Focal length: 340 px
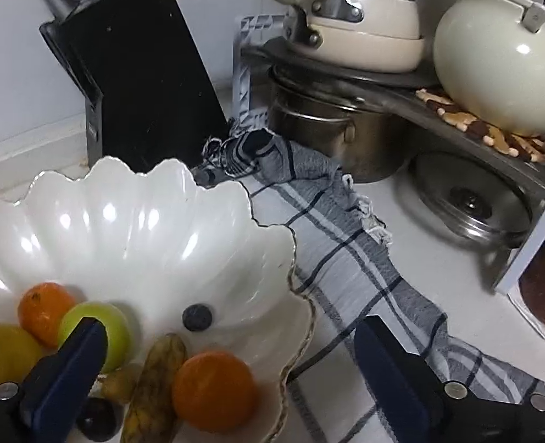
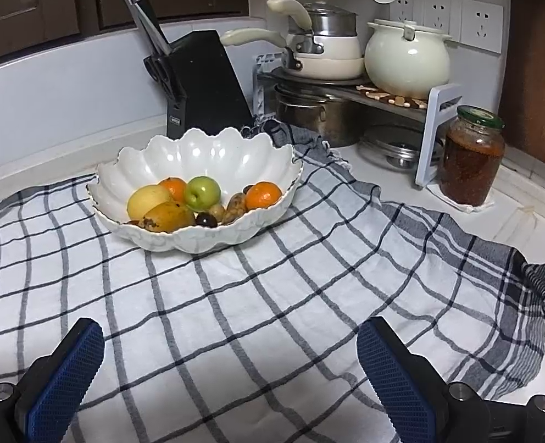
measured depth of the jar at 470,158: 45cm.
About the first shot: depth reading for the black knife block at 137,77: 29cm.
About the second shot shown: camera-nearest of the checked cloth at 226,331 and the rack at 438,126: The checked cloth.
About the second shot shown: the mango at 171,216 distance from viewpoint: 36cm.
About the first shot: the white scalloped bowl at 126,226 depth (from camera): 28cm.
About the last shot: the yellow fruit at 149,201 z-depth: 39cm.
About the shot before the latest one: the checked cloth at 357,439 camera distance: 18cm.
